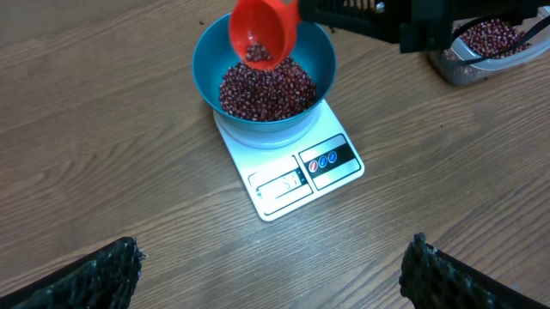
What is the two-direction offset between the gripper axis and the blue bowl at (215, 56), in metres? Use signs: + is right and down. -0.078, -0.029
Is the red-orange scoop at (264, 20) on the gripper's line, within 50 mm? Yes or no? No
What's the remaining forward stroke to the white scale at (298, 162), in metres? 0.253
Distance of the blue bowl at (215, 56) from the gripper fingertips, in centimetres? 31.9
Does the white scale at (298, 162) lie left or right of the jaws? right
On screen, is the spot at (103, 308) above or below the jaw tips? Below
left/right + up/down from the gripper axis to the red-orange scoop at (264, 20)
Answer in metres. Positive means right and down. -0.010, -0.072
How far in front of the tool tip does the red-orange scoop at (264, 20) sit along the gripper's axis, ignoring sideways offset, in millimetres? 208
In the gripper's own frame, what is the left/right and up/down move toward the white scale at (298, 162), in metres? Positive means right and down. 0.030, 0.097
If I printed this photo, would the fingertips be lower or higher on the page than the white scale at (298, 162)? Lower
